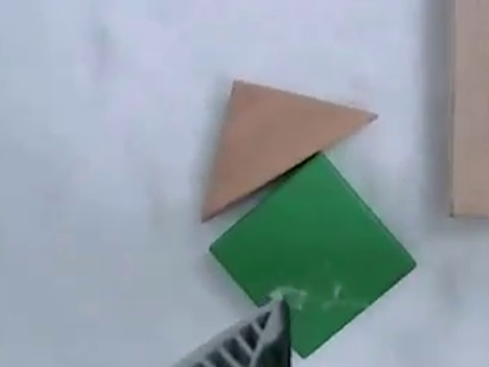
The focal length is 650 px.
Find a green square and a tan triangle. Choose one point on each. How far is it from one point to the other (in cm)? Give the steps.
Green square: at (317, 248), depth ≈ 14.9 cm
Tan triangle: at (274, 135), depth ≈ 14.8 cm
Offset across the image ≈ 2.7 cm
Depth offset = 14.9 - 14.8 = 0.1 cm
Total distance = √(offset across the image² + depth offset²) = √(2.7² + 0.1²) = 2.7 cm
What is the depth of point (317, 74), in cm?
15.5
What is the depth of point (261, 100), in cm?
14.8
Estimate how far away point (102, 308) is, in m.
0.162
